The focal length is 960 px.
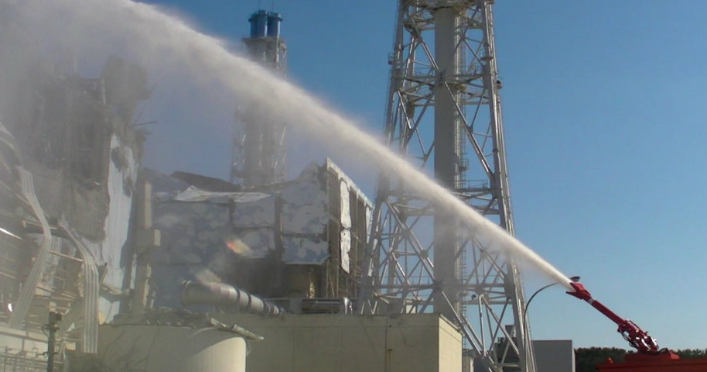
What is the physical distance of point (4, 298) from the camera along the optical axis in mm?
34579

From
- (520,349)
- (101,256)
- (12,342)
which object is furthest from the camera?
(101,256)

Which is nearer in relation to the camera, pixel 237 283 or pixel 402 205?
pixel 402 205

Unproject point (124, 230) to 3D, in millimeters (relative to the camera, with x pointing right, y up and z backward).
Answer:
(-13043, -2542, -55119)

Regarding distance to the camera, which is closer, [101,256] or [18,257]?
[18,257]

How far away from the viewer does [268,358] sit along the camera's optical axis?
148 ft

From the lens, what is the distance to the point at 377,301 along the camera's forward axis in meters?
45.8

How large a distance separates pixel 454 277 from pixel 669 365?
79.6 ft

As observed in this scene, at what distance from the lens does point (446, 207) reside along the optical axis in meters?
42.1

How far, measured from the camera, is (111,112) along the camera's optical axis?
5297 cm

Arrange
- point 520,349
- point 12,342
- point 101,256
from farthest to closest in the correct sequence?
1. point 101,256
2. point 520,349
3. point 12,342

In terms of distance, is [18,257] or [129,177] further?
[129,177]

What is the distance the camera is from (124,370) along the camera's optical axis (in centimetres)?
3613

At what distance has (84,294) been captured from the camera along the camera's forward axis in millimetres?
38245

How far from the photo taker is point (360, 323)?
44.5 m

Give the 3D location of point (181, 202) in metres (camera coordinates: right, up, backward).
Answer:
(-10.90, -1.06, -61.11)

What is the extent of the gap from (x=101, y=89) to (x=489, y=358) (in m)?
24.8

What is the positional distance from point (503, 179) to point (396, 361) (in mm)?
9656

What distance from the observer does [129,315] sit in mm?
39413

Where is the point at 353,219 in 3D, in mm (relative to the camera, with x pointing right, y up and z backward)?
(30, -2284, -65069)

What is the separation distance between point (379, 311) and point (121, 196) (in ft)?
57.6

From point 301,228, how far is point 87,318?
24.4 metres

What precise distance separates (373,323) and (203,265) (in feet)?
60.0
